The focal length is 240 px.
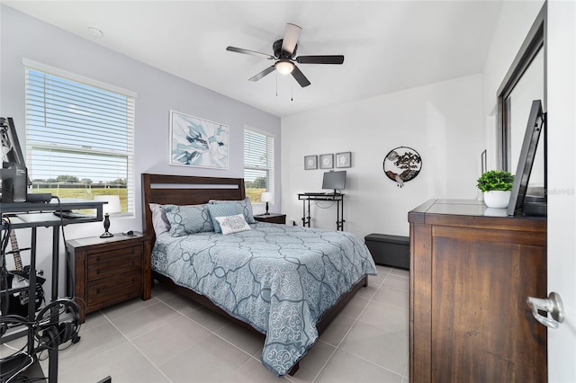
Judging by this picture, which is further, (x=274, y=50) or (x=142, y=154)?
(x=142, y=154)

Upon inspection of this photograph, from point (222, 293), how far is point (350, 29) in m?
2.86

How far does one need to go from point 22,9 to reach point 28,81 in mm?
634

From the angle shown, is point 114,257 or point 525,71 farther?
point 114,257

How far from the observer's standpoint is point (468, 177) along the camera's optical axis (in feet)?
11.9

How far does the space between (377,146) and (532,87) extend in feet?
9.71

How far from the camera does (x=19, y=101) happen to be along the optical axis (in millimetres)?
2266

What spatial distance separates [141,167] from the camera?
125 inches

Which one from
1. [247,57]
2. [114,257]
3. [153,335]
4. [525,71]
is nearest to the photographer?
[525,71]

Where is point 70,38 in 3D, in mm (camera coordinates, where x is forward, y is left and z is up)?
(2568, 2306, 1628)

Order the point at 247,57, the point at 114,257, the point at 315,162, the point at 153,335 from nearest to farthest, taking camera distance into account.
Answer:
the point at 153,335
the point at 114,257
the point at 247,57
the point at 315,162

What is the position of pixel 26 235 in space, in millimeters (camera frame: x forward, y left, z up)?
(2285, 2468, -412)

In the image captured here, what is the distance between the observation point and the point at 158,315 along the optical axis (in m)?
2.44

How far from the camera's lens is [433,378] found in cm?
102

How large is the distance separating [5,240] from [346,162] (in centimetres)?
442

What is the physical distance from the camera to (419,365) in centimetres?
104

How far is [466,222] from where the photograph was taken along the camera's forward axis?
0.96 m

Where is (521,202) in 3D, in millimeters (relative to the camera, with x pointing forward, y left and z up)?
(1002, -967, -47)

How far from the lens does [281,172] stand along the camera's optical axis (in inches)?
222

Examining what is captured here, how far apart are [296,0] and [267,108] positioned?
290 centimetres

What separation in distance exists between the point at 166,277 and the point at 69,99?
2.22 m

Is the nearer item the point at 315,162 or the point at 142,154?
the point at 142,154

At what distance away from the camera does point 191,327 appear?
7.30ft
